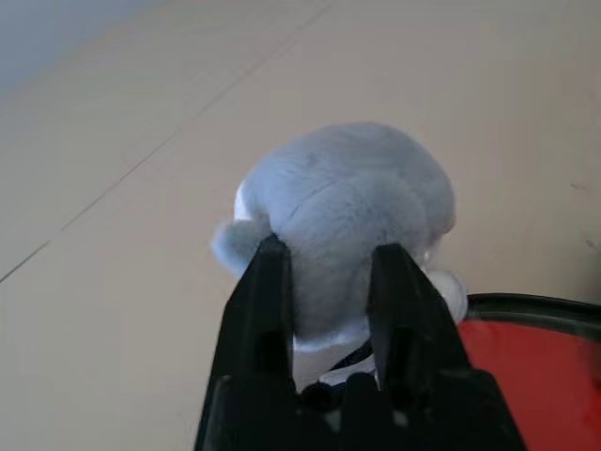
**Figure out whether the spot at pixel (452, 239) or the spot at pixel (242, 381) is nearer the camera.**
the spot at pixel (242, 381)

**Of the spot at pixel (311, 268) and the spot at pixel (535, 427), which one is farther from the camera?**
the spot at pixel (535, 427)

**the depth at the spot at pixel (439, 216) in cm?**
roughly 11.6 cm

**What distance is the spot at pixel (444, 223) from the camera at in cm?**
roughly 11.8 cm

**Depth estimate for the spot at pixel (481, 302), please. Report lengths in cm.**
roughly 17.6 cm

